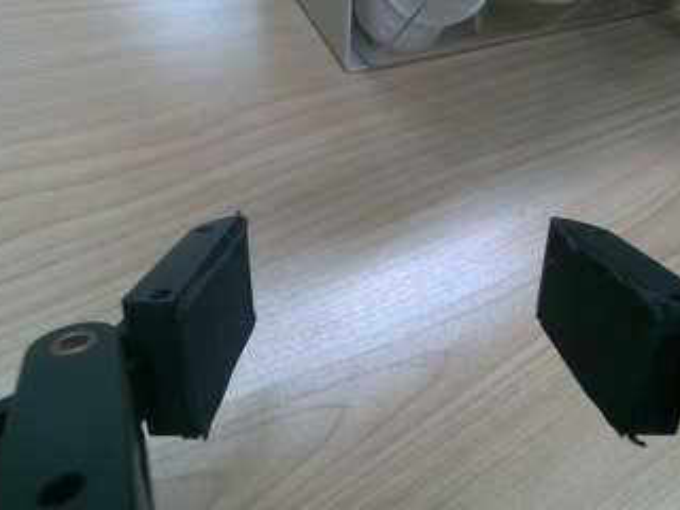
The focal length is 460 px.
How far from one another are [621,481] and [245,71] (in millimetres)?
215

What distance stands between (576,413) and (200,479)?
4.65 inches

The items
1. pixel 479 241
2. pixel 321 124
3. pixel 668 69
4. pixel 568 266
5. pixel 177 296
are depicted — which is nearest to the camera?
pixel 177 296

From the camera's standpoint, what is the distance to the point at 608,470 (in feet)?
0.455

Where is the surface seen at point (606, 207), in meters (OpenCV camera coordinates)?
(0.118, -0.021, 0.196)

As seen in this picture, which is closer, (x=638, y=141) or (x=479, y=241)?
(x=479, y=241)

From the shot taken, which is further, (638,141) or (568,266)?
(638,141)

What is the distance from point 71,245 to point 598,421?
18.5 centimetres

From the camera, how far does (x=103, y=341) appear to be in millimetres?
71

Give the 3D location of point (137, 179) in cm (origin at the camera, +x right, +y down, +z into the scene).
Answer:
(-7.5, -2.8, 17.4)

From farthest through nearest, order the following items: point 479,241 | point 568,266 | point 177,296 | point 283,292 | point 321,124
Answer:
point 321,124
point 479,241
point 283,292
point 568,266
point 177,296

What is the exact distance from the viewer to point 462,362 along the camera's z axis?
0.499 feet

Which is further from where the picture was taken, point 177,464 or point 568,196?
point 568,196

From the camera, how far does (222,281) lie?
0.086 metres

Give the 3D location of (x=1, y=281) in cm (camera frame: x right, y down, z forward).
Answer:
(-10.6, 0.8, 14.9)

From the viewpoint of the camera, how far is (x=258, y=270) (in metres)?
0.161

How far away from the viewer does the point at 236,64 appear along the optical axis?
0.213 meters

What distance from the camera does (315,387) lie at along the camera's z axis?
0.468ft

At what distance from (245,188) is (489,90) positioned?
134 millimetres

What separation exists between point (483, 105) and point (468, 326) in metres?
0.118

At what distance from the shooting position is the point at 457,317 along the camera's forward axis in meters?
0.160

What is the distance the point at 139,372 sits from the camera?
0.237 feet

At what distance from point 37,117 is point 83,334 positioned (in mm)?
150
